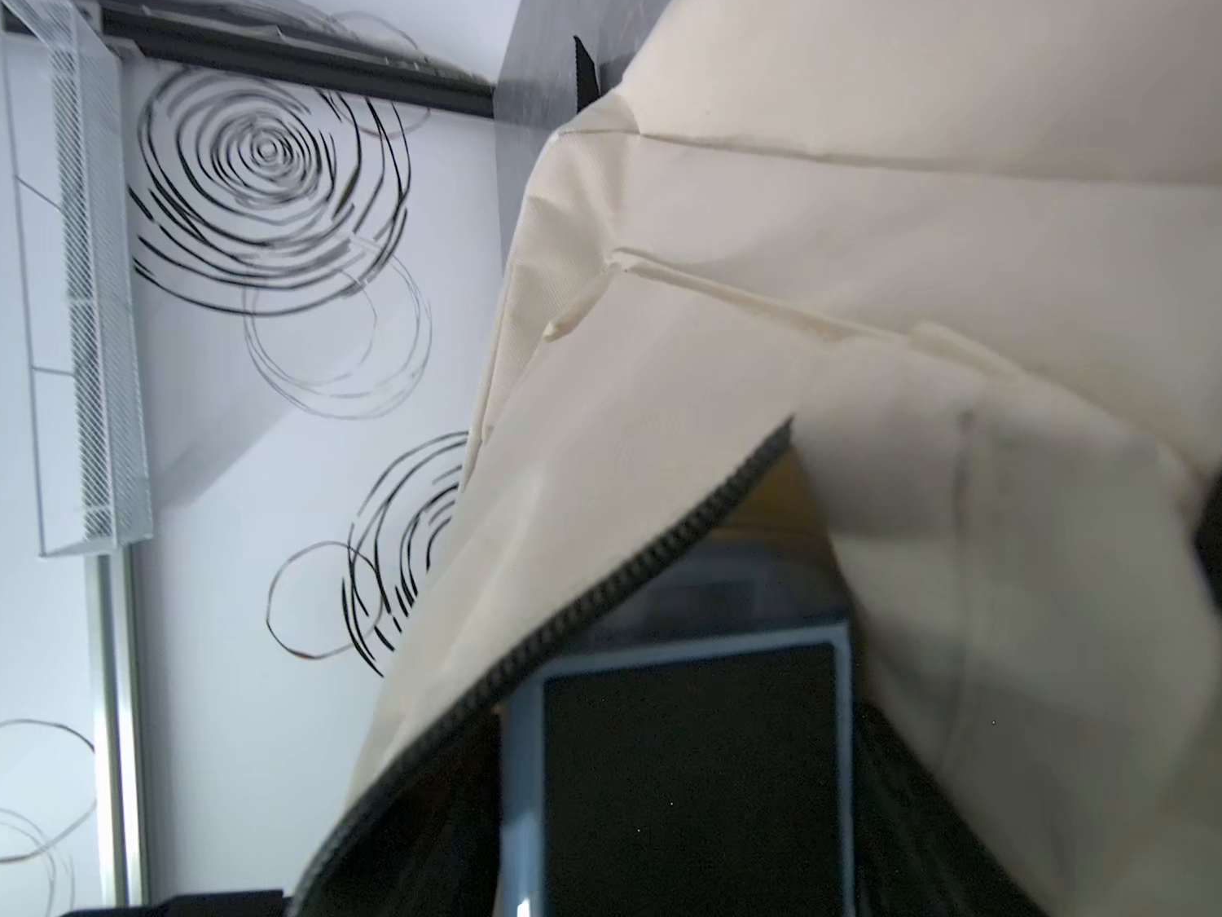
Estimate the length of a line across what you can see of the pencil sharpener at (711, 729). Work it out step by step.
Real size ≈ 4.5 cm
Edges: (501, 729), (852, 729)
Size in the image = 852 - 501 = 351 px
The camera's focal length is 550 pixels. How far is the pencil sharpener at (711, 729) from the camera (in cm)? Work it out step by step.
Distance = focal length · real size / size in the image = 550 · 4.5 / 351 = 7.1 cm
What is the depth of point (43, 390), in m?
0.526
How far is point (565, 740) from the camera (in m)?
0.066
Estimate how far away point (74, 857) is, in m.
0.529
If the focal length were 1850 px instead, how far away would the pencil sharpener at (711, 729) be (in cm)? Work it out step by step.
Distance = focal length · real size / size in the image = 1850 · 4.5 / 351 = 23.7 cm
